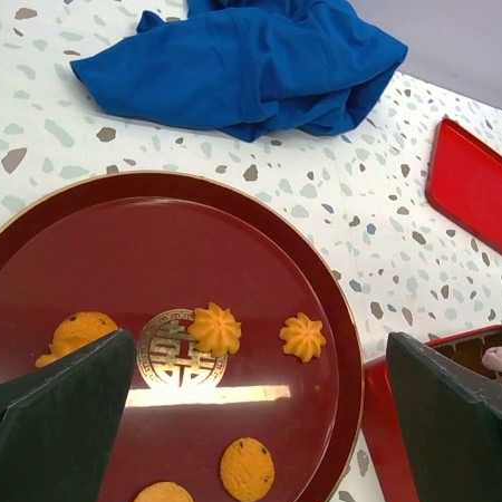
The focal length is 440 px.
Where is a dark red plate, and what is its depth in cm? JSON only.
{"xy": [138, 248], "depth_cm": 35.3}
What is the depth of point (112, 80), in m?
0.38
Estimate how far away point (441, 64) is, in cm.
70.3
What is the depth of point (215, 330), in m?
0.34
